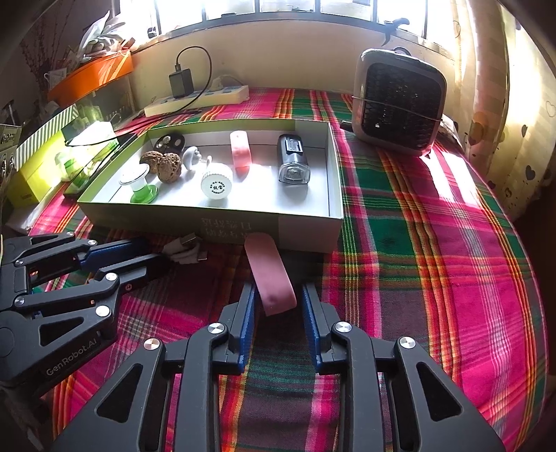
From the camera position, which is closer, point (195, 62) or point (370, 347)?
point (370, 347)

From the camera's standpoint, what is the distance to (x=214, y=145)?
0.799 ft

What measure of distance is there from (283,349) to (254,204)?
115mm

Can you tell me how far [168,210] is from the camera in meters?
0.130

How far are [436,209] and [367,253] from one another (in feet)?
0.357

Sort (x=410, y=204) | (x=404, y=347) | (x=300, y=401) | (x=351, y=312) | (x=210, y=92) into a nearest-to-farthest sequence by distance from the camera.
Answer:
1. (x=404, y=347)
2. (x=300, y=401)
3. (x=351, y=312)
4. (x=410, y=204)
5. (x=210, y=92)

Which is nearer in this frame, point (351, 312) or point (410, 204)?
point (351, 312)

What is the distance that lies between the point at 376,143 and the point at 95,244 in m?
0.312

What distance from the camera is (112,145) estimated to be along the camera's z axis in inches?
11.87

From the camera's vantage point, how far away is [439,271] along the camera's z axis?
0.131 m

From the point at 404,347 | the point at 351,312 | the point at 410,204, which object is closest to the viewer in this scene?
the point at 404,347

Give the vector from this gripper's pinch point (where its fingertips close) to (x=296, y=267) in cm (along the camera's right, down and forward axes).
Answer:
(1.2, -1.4, 1.1)

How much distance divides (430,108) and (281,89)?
375 millimetres

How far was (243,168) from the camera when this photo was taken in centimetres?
21.0

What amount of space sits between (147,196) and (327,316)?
191 millimetres

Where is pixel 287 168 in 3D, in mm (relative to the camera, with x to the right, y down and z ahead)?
(10, -56, 178)

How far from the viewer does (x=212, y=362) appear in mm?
62

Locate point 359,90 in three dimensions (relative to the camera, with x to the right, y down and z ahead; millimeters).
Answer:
(100, -173, 204)

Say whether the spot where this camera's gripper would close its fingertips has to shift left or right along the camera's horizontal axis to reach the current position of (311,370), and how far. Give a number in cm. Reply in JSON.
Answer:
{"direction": "right", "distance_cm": 1.8}

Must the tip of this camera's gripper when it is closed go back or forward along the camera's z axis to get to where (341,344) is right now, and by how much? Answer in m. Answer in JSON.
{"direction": "back", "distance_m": 0.058}

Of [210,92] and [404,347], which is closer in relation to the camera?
[404,347]

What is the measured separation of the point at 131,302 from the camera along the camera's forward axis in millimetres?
123

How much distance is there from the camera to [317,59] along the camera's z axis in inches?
14.94

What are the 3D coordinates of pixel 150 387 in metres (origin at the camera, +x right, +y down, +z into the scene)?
(-0.037, 0.045, 0.043)

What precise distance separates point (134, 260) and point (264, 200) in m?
0.113

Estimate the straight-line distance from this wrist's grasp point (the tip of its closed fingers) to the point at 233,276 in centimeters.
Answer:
3.1

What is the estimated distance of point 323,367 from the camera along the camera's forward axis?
6.4cm
